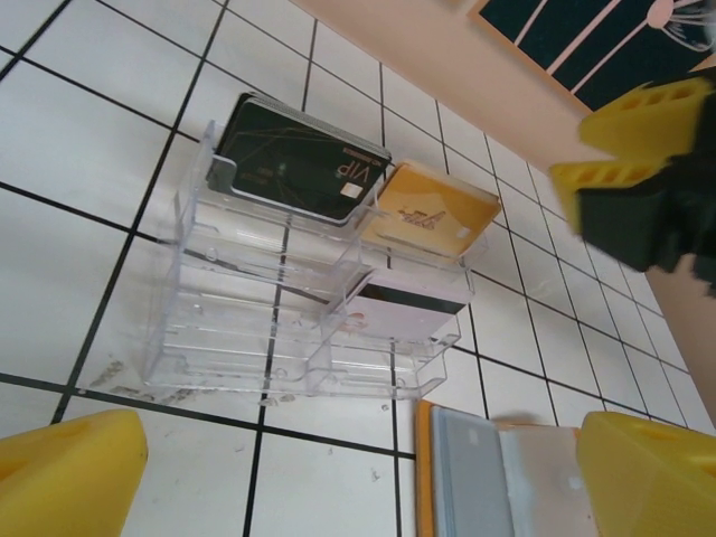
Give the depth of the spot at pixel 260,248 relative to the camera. approx. 317 millimeters
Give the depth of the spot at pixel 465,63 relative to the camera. approx. 616 millimeters
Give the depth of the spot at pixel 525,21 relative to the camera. approx. 575 millimeters
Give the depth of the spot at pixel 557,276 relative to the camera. approx. 579 millimeters
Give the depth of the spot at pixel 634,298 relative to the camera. approx. 703 millimeters
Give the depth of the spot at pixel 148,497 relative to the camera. approx. 206 millimeters
